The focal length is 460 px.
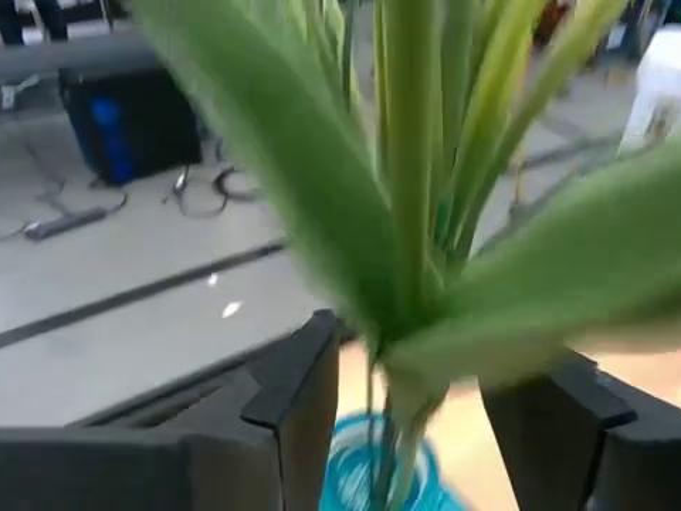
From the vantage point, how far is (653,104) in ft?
6.809

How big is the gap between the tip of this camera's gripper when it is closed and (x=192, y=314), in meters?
1.564

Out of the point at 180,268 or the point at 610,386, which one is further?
the point at 180,268

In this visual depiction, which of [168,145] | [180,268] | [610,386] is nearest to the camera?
[610,386]

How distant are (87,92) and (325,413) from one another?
7.417ft

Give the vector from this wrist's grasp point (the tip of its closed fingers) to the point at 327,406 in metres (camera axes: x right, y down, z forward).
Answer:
(-0.018, 0.009, -0.019)

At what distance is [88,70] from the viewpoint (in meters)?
1.986

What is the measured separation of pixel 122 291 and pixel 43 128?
158.7 cm

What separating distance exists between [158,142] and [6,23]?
0.836m

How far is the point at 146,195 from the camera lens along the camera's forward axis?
7.121ft

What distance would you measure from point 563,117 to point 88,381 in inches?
114.64

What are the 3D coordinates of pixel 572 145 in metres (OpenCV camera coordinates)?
(1.324, -0.628, 2.558)

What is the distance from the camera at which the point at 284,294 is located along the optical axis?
5.396 ft

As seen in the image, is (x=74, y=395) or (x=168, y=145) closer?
(x=74, y=395)

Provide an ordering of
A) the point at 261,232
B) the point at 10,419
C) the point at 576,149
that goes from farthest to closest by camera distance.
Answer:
the point at 576,149
the point at 261,232
the point at 10,419

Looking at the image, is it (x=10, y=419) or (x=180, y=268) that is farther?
(x=180, y=268)

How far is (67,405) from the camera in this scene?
130.7 cm

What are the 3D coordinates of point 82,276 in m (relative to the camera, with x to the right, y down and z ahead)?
(-0.949, 0.076, 1.732)

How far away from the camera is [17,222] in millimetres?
2002

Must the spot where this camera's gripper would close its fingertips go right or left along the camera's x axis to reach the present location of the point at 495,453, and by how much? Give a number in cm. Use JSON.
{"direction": "right", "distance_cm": 8.4}

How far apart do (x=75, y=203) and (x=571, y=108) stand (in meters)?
2.935

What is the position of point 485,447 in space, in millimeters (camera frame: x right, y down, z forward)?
(94, 124, 290)

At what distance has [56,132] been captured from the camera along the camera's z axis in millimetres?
2624

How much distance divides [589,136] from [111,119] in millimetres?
2541

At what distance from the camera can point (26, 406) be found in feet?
4.283

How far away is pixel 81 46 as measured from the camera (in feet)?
6.861

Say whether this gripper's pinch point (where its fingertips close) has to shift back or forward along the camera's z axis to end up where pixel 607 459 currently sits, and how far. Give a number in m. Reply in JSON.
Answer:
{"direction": "back", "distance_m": 0.053}
